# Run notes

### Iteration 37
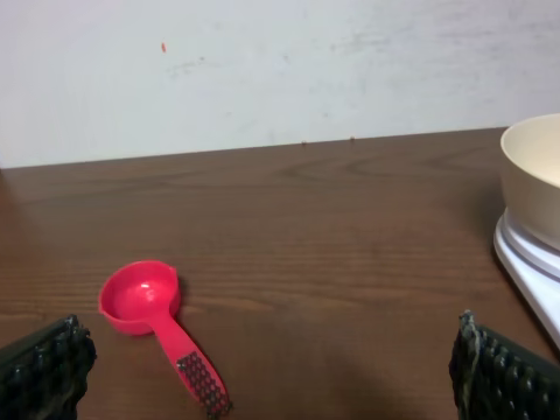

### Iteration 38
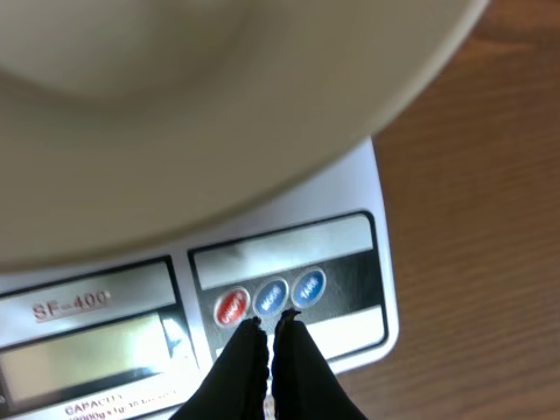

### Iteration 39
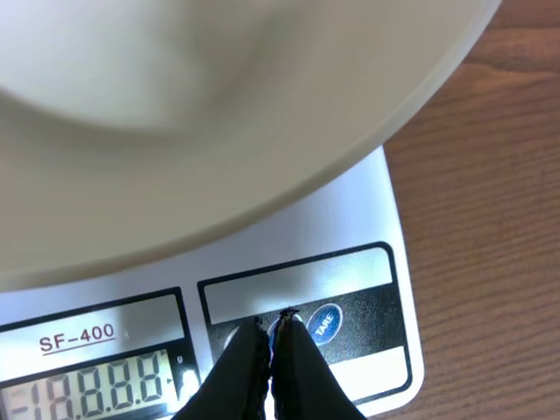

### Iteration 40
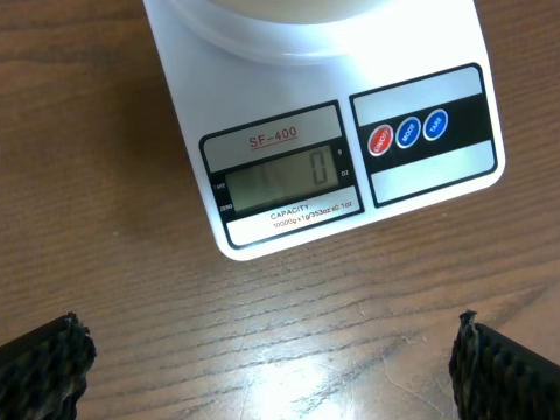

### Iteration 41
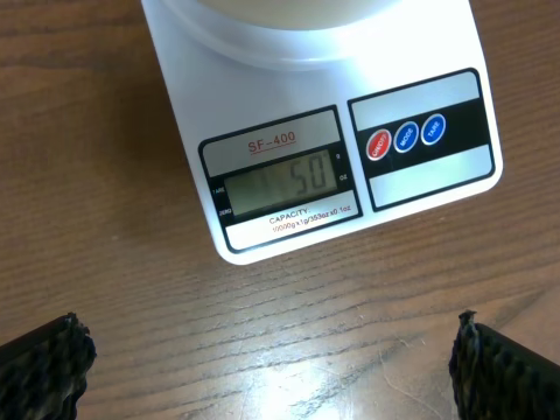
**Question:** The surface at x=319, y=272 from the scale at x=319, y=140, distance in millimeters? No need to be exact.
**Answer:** About 68 mm, straight-line.

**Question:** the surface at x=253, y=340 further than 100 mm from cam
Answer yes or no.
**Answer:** yes

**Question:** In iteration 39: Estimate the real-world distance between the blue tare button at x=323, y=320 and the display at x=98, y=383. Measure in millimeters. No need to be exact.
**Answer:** I'd say 76 mm.

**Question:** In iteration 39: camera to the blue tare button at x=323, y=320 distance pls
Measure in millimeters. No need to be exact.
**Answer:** Close to 131 mm.

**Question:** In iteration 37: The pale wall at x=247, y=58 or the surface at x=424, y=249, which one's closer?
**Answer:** The surface at x=424, y=249 is closest.

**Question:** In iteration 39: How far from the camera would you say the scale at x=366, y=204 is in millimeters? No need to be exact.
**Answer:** 134 mm or so.

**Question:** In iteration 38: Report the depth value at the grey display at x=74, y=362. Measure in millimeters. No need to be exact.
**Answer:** Approximately 124 mm.

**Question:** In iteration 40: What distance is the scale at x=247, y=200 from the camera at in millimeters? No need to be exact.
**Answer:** 179 mm or so.

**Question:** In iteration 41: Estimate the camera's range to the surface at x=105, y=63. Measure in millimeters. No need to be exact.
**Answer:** The depth is 187 mm.

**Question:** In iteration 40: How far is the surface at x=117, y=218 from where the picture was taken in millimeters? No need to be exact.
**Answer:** Depth: 191 mm.

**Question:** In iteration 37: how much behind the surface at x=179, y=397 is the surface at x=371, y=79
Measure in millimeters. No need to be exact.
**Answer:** 296 mm more distance.

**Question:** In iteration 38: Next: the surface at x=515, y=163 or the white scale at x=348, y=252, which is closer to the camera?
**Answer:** The white scale at x=348, y=252.

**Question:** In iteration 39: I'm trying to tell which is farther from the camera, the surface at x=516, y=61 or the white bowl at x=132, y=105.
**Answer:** The surface at x=516, y=61 is farther.

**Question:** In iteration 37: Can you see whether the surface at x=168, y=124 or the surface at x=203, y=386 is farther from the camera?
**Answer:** The surface at x=168, y=124, I'd say.

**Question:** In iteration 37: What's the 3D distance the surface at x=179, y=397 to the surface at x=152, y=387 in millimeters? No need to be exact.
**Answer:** My estimate is 23 mm.

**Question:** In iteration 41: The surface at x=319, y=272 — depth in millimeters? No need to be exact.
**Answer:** It's about 198 mm away.

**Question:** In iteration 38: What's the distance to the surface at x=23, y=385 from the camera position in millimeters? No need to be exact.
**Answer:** 121 mm.

